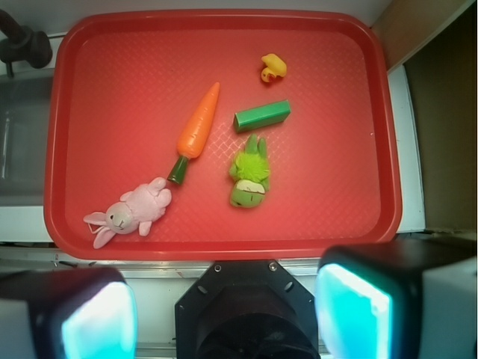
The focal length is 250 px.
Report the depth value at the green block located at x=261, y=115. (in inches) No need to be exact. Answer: approximately 11in
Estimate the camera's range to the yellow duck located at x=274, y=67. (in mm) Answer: approximately 296mm
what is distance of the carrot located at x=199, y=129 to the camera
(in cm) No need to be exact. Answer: approximately 28cm
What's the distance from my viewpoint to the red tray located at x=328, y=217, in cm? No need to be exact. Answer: approximately 30cm
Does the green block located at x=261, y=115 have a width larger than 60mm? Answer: no
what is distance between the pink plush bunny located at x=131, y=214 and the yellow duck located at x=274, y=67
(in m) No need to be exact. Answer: approximately 0.24m
